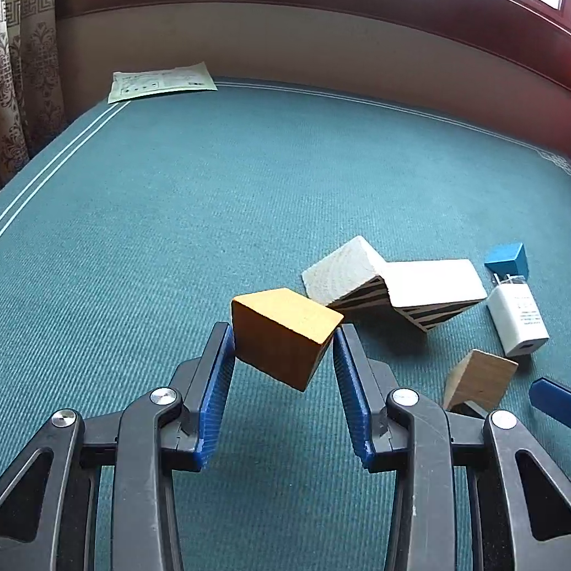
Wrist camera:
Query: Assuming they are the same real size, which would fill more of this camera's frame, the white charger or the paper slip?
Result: The white charger.
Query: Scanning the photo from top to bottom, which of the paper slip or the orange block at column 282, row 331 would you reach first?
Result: The paper slip.
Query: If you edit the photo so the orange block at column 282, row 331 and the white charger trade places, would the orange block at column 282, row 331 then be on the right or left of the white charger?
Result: Right.
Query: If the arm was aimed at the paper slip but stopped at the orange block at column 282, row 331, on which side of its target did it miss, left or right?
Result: Right.
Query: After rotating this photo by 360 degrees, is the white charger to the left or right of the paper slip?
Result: Right.
